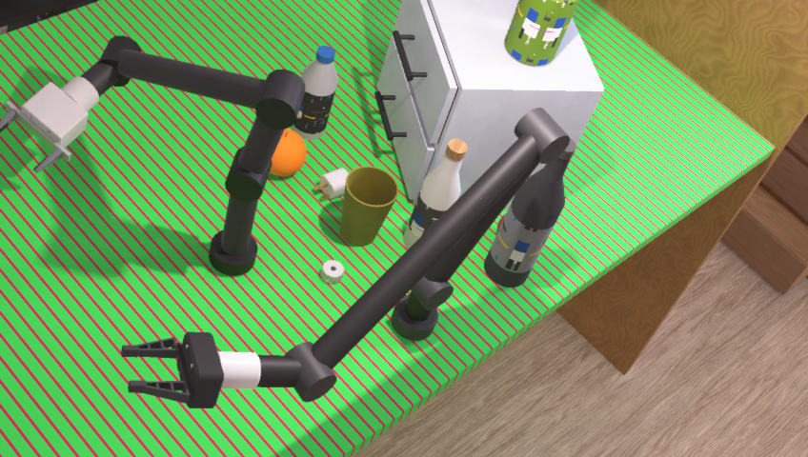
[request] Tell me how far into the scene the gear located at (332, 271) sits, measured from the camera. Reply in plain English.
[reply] 1.80 meters, roughly.
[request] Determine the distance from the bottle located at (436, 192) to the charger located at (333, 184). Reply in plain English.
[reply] Somewhere around 0.21 meters.
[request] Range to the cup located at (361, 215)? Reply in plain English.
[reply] Roughly 1.80 meters from the viewpoint.
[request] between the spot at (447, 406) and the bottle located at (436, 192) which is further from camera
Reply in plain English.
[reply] the spot at (447, 406)
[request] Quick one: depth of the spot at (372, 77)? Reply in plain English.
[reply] 2.14 meters.
